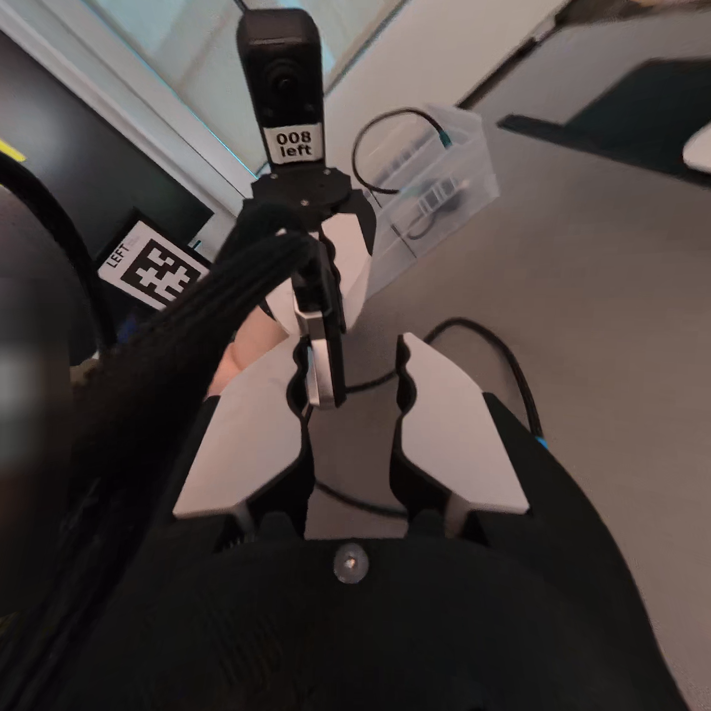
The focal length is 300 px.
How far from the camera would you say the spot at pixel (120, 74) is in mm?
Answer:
About 1997mm
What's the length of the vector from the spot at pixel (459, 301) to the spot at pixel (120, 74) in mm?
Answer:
About 2978mm
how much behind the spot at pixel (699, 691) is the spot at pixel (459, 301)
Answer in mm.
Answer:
About 216mm
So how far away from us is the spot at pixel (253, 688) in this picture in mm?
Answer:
About 38mm
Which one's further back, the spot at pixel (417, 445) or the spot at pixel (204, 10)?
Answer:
The spot at pixel (204, 10)
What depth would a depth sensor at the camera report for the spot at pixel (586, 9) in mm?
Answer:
About 1914mm
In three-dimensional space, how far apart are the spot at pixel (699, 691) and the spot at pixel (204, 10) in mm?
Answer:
About 3168mm
